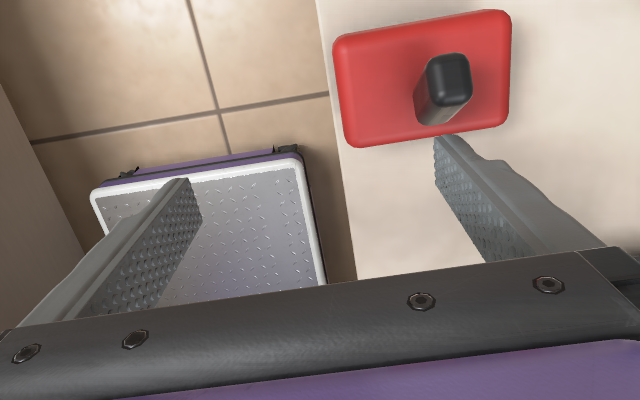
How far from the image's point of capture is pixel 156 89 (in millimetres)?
1026

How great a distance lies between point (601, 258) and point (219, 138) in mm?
1066

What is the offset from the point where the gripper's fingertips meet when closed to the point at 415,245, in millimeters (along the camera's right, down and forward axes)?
(75, 43, 115)

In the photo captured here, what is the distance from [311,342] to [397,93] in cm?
16.9

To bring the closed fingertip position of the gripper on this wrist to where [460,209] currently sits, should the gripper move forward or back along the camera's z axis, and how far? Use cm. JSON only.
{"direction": "back", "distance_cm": 3.6}

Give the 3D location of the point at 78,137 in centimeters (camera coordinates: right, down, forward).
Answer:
(-64.8, -16.8, 108.1)

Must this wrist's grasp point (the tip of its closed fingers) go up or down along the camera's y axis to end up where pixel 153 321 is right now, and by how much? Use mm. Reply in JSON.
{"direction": "down", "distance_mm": 31}

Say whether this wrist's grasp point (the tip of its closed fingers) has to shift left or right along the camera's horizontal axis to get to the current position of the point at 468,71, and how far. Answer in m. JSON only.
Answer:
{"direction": "right", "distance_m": 0.062}

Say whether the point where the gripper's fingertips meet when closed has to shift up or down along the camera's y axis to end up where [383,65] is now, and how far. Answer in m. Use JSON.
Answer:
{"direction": "up", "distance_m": 0.059}

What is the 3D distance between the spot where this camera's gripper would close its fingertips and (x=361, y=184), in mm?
99

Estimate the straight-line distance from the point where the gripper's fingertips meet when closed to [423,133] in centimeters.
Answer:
7.3

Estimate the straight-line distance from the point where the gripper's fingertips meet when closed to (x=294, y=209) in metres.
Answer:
0.78

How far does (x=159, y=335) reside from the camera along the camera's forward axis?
7.1 cm

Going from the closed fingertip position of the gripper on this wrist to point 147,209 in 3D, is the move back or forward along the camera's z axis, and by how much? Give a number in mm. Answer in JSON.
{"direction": "back", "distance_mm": 31}

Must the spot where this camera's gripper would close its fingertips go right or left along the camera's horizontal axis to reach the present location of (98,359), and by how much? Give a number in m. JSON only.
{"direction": "left", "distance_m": 0.034}

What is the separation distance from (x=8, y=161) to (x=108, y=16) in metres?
0.40

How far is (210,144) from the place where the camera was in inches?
42.88

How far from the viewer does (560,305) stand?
0.202ft

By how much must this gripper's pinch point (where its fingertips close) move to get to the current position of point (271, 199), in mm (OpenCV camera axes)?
(-111, 7, 764)

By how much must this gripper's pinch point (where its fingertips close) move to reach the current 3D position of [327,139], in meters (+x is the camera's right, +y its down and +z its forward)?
(0.023, -0.154, 0.897)
